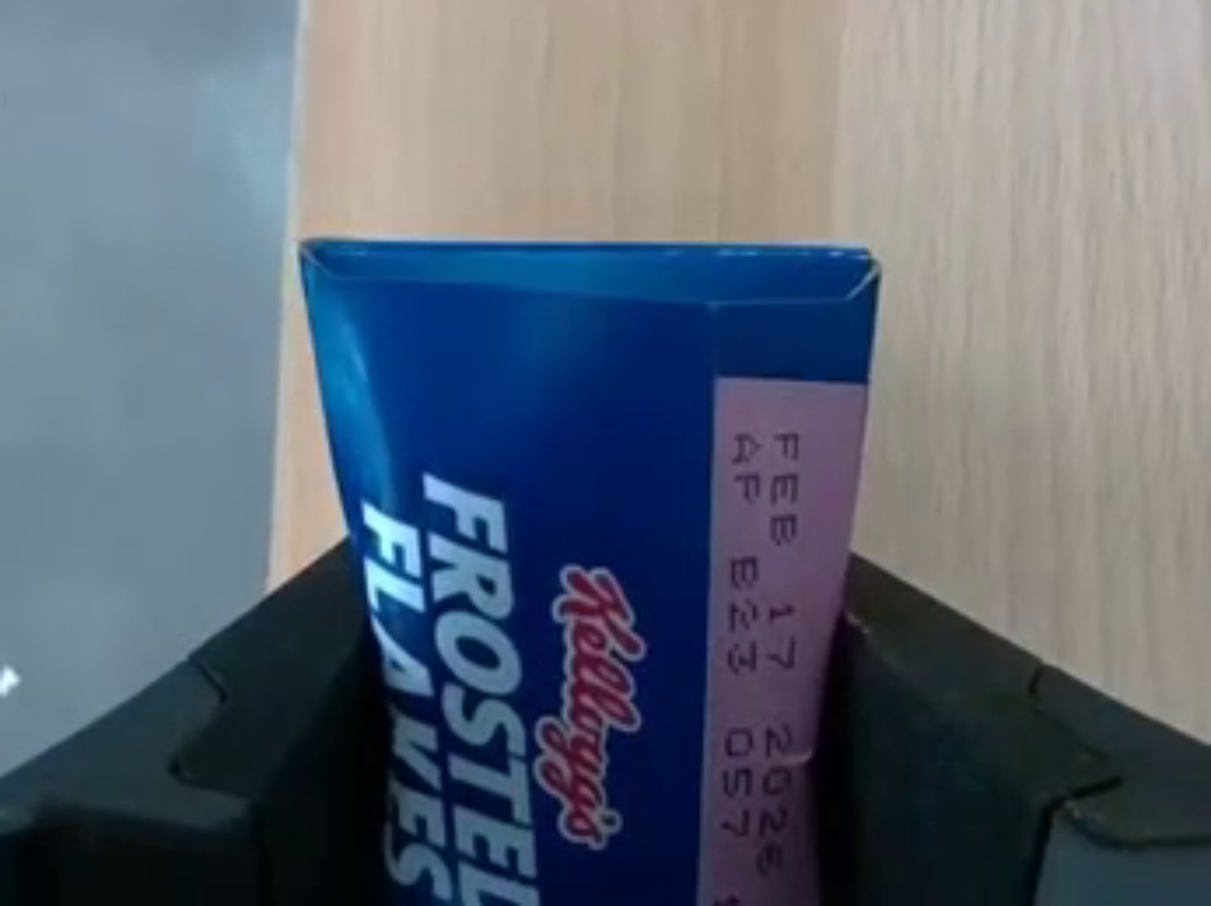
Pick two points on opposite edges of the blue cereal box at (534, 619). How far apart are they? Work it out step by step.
True size ≈ 3.2 cm
Edges: (372, 619), (834, 619)
Size in the image = 834 − 372 = 462 px
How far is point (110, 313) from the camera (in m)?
1.495
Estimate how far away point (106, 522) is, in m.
1.500
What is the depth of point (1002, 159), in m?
0.178
